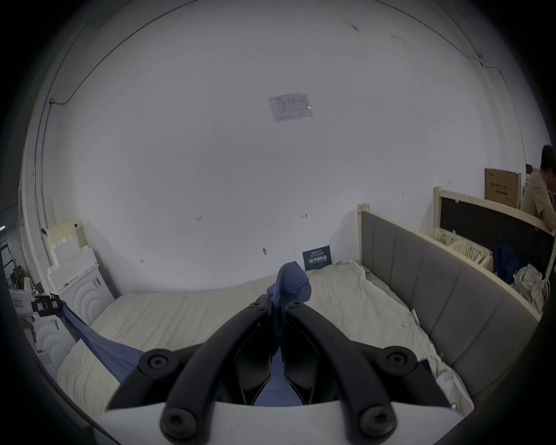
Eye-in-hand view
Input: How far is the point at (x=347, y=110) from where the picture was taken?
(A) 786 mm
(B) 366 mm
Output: A
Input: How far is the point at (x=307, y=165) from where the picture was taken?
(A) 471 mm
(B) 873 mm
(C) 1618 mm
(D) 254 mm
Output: B
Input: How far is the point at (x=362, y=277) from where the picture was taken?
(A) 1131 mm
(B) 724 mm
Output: B
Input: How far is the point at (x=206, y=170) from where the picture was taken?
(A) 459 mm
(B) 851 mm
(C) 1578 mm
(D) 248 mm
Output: B
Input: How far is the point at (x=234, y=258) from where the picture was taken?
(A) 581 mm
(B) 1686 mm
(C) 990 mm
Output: C
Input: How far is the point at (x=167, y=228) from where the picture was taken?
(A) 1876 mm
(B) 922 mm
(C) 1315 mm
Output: B
